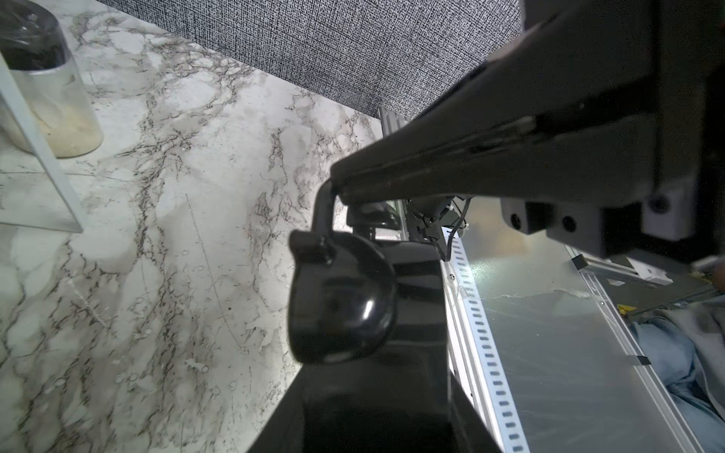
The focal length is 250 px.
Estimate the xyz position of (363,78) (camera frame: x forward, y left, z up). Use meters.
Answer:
(0.597, 0.017, 0.335)

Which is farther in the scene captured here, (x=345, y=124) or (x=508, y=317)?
(x=345, y=124)

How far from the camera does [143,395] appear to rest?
0.187 m

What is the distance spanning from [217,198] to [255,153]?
9.4cm

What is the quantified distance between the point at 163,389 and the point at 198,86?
1.262ft

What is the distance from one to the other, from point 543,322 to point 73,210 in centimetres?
63.9

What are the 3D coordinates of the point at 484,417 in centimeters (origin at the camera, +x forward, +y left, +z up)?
(30.1, -13.5, -20.9)

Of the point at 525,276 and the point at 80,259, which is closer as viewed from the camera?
the point at 80,259

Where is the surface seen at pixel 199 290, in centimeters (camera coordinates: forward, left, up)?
(23.9, 16.2, -5.4)

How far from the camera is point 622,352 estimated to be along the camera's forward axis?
0.525m

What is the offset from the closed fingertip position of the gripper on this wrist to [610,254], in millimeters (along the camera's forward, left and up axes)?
(-12, -79, 43)

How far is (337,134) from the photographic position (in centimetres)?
48.3

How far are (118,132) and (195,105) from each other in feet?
0.340

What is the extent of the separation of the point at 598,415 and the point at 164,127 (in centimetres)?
72.7

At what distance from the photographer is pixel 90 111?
0.249 metres

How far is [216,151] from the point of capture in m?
0.333

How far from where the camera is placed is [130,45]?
1.195ft

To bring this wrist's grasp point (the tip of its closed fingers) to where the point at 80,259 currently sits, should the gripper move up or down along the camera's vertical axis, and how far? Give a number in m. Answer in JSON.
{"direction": "up", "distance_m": 0.028}

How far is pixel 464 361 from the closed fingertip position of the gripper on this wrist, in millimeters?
289

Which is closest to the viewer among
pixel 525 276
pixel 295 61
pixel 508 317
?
pixel 508 317

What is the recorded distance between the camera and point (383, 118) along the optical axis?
0.598 m

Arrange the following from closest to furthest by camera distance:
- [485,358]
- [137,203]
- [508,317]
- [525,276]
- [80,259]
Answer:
[80,259], [137,203], [485,358], [508,317], [525,276]

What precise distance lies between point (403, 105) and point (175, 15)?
0.487 meters

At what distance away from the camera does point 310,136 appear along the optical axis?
1.444 feet

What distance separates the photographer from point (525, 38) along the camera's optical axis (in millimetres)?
57

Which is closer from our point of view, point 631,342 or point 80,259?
point 80,259

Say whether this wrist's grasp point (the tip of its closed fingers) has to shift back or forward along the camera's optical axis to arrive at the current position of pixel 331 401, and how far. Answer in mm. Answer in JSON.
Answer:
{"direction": "back", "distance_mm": 28}
